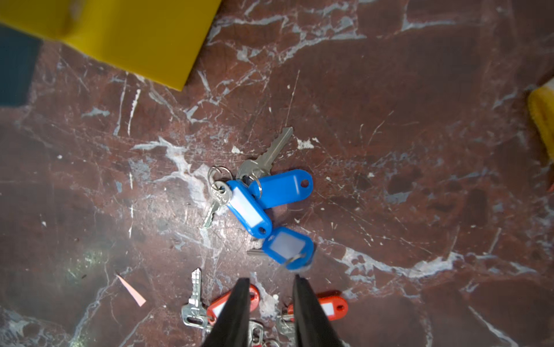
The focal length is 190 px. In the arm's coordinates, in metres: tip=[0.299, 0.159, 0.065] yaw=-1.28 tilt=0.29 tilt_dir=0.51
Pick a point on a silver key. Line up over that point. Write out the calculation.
Silver key: pixel (256, 168)
Going straight down, the gripper lands at: (276, 235)
Error right in the image ≈ -0.016 m
Error up in the image ≈ 0.045 m
Image right, in the arm's axes = (cos(yaw), sin(yaw)) = (cos(-1.28), sin(-1.28)) = (0.287, -0.958)
Image up, in the arm's axes = (-sin(yaw), cos(yaw)) = (0.958, 0.287)
Move = error right * image right + error up * image up = -0.016 * (0.287, -0.958) + 0.045 * (0.958, 0.287) = (0.039, 0.028) m
Target = tip + move = (0.299, 0.159) + (0.039, 0.028) = (0.338, 0.187) m
Distance to move = sqrt(0.039^2 + 0.028^2) = 0.048 m
Lined up to begin with (within 0.02 m)? 0.048 >= 0.02, so no
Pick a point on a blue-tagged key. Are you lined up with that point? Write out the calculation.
Blue-tagged key: pixel (287, 187)
Going straight down, the gripper lands at: (276, 235)
Error right in the image ≈ 0.008 m
Error up in the image ≈ 0.033 m
Image right, in the arm's axes = (cos(yaw), sin(yaw)) = (cos(-1.28), sin(-1.28)) = (0.287, -0.958)
Image up, in the arm's axes = (-sin(yaw), cos(yaw)) = (0.958, 0.287)
Move = error right * image right + error up * image up = 0.008 * (0.287, -0.958) + 0.033 * (0.958, 0.287) = (0.034, 0.002) m
Target = tip + move = (0.299, 0.159) + (0.034, 0.002) = (0.333, 0.161) m
Distance to move = sqrt(0.034^2 + 0.002^2) = 0.034 m
Lined up (within 0.02 m)? 0.034 >= 0.02, so no
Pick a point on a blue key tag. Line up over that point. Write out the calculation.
Blue key tag: pixel (243, 205)
Going straight down, the gripper lands at: (276, 235)
Error right in the image ≈ -0.025 m
Error up in the image ≈ 0.020 m
Image right, in the arm's axes = (cos(yaw), sin(yaw)) = (cos(-1.28), sin(-1.28)) = (0.287, -0.958)
Image up, in the arm's axes = (-sin(yaw), cos(yaw)) = (0.958, 0.287)
Move = error right * image right + error up * image up = -0.025 * (0.287, -0.958) + 0.020 * (0.958, 0.287) = (0.012, 0.030) m
Target = tip + move = (0.299, 0.159) + (0.012, 0.030) = (0.311, 0.189) m
Distance to move = sqrt(0.012^2 + 0.030^2) = 0.032 m
Lined up to begin with (within 0.02 m)? 0.032 >= 0.02, so no
